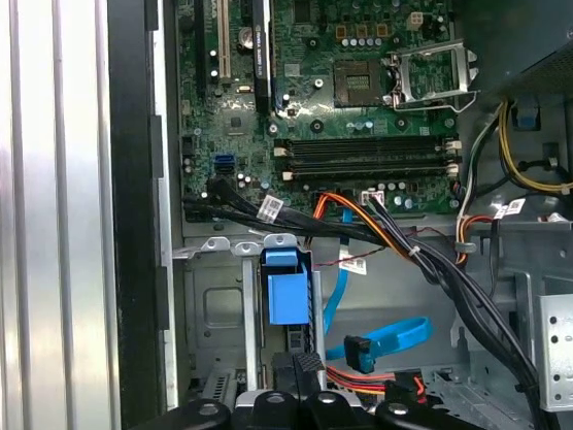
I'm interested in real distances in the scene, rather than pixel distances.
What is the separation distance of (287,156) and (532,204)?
22.9 centimetres

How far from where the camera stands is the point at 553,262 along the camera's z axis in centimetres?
25.6

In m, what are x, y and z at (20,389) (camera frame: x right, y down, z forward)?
(-0.242, 0.158, 0.357)

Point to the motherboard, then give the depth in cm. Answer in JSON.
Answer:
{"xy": [352, 65], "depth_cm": 36.3}

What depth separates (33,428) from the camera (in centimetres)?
35.8

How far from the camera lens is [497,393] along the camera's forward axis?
32.9 centimetres

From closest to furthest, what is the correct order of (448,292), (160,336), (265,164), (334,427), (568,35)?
(334,427) → (160,336) → (568,35) → (448,292) → (265,164)

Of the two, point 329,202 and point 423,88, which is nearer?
point 329,202

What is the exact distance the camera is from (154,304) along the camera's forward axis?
0.197 metres

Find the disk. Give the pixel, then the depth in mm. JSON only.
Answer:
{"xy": [285, 297], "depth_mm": 216}

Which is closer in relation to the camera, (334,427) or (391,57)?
(334,427)

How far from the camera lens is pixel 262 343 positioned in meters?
0.219

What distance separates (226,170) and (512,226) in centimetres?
22.1

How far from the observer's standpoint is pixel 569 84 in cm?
32.3

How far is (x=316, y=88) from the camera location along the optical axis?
0.360 m

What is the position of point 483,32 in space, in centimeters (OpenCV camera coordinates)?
(15.8, -14.6, 33.2)

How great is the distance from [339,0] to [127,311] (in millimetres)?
320

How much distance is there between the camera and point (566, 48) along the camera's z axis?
0.253 m

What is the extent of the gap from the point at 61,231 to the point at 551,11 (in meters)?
0.411
